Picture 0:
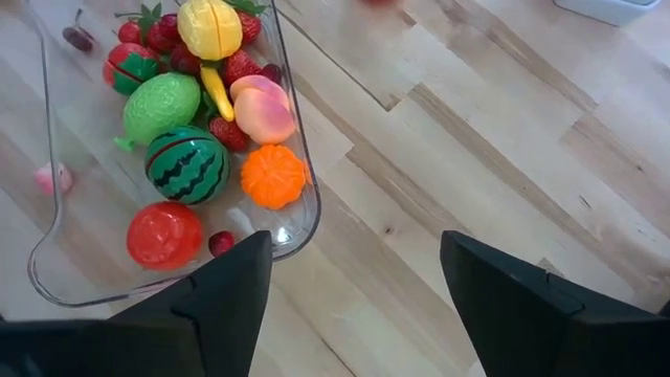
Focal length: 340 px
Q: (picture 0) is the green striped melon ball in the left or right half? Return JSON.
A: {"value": "left"}
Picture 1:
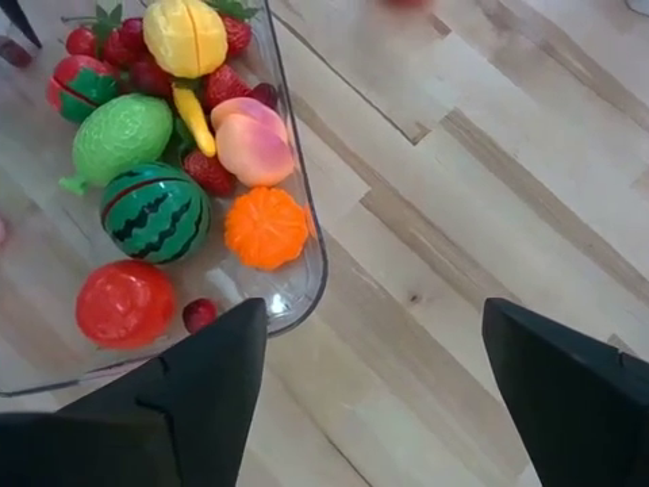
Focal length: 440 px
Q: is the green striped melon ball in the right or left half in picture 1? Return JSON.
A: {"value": "left"}
